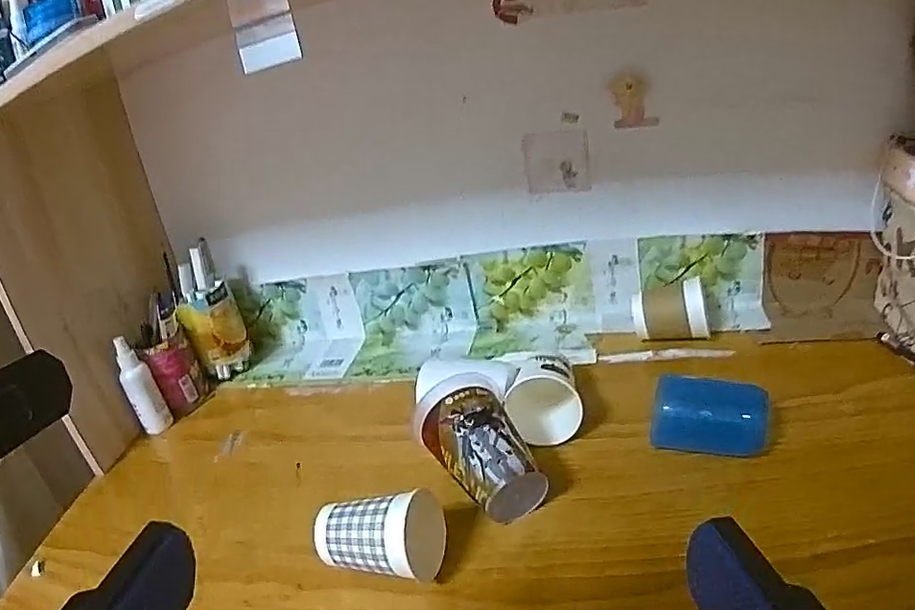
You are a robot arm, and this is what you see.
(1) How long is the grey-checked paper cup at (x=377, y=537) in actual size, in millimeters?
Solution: 102 millimeters
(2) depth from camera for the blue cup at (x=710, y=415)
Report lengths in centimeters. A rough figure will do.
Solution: 46 centimeters
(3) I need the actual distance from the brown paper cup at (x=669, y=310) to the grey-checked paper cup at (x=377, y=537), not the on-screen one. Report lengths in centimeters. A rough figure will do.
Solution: 40 centimeters
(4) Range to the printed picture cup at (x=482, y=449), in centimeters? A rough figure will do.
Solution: 46 centimeters
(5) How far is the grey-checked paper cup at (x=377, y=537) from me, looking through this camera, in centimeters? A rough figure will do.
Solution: 41 centimeters
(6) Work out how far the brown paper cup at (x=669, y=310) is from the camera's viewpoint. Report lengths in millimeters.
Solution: 611 millimeters
